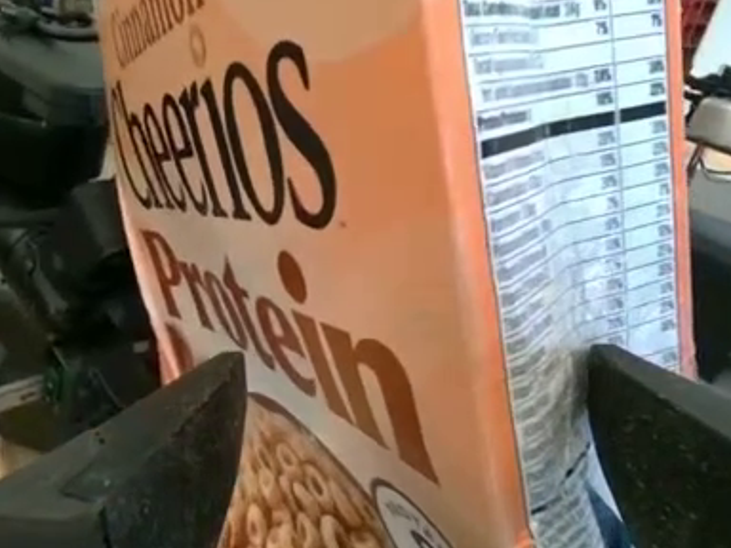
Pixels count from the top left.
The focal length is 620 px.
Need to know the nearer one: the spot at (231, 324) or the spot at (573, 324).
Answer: spot at (573, 324)
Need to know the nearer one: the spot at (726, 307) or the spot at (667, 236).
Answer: spot at (667, 236)
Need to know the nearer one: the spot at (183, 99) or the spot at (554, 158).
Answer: spot at (554, 158)
